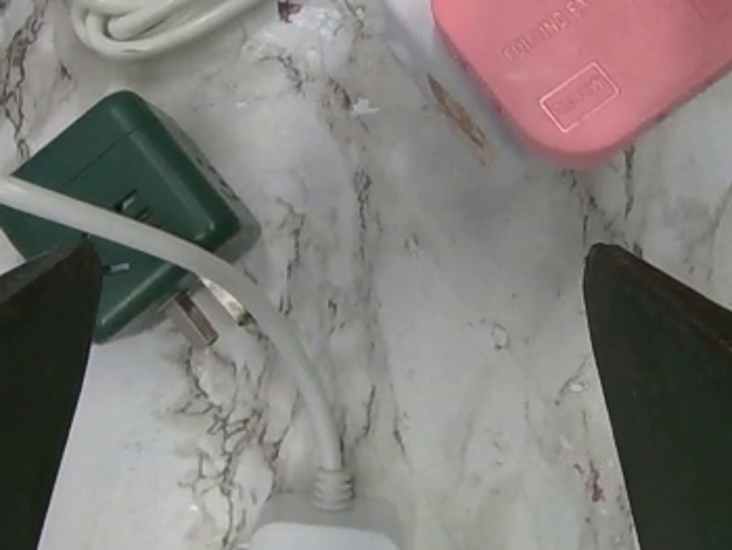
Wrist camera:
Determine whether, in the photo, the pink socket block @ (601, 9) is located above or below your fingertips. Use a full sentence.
In the photo, the pink socket block @ (601, 9) is above the fingertips.
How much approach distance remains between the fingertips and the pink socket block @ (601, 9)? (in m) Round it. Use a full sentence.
Along where the gripper points, the separation between its tips and the pink socket block @ (601, 9) is 0.06 metres.
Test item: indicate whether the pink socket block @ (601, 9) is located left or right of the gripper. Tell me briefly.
The pink socket block @ (601, 9) lies to the gripper's right.
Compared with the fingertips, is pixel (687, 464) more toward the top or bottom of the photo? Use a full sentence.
Pixel (687, 464) is nearer the bottom of the photo than the fingertips.
